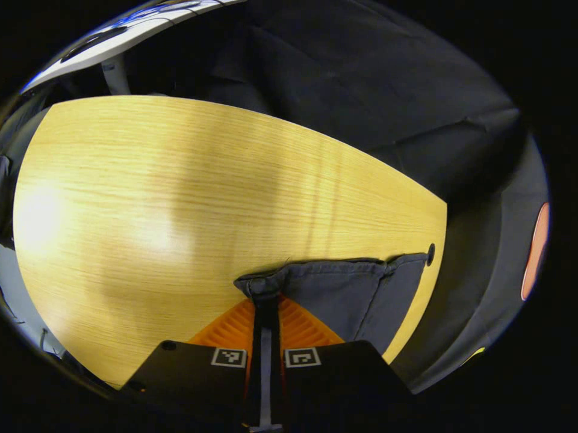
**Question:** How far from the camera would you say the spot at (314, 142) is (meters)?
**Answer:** 0.174 meters

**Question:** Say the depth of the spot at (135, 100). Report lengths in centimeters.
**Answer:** 8.9 centimeters

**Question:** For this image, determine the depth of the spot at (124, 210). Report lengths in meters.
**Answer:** 0.099 meters

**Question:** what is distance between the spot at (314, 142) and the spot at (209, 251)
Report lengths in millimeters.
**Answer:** 146 millimeters

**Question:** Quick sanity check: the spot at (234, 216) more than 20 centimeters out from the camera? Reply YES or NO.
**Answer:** NO

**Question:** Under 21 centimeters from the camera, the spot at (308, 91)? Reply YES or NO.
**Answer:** NO

